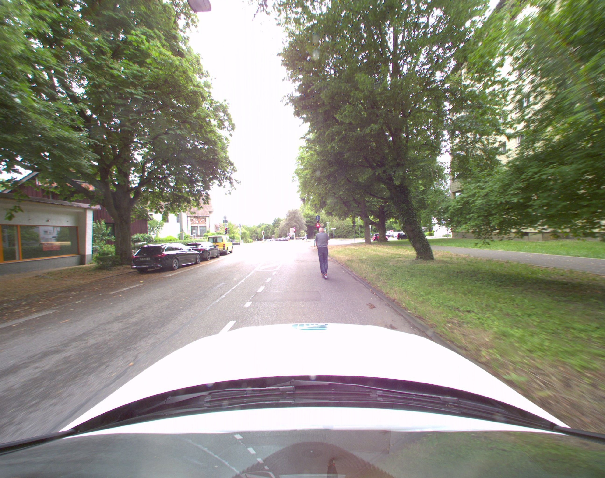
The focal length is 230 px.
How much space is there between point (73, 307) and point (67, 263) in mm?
13439

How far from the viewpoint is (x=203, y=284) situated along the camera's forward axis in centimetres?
761

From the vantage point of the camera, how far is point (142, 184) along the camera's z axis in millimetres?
12609

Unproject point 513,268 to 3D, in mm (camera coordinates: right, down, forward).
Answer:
(6580, 965, 7201)

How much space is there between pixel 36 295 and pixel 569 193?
1331cm

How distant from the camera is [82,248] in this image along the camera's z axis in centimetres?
1554

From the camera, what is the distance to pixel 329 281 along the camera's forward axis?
25.7 ft

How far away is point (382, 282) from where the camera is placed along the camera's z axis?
258 inches

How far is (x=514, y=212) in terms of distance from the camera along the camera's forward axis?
467 centimetres

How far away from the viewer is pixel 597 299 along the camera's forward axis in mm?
4059

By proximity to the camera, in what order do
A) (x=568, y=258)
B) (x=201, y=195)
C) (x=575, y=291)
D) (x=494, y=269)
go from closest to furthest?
(x=575, y=291) < (x=494, y=269) < (x=568, y=258) < (x=201, y=195)

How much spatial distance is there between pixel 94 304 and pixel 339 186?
31.3 ft

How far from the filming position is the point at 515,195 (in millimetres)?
3910

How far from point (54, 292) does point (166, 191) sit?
7.51 m

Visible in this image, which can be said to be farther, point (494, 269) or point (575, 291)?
point (494, 269)

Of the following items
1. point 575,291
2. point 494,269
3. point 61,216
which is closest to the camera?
point 575,291

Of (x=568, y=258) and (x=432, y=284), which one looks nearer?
(x=432, y=284)

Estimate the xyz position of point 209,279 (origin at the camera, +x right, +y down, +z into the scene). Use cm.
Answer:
(-369, 156, 861)

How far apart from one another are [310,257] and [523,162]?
13.2m

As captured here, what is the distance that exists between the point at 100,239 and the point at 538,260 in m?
26.8

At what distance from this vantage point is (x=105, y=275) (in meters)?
10.4

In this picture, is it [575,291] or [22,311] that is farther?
[22,311]

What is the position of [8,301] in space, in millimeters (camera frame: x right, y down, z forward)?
(-8336, 1753, 6328)
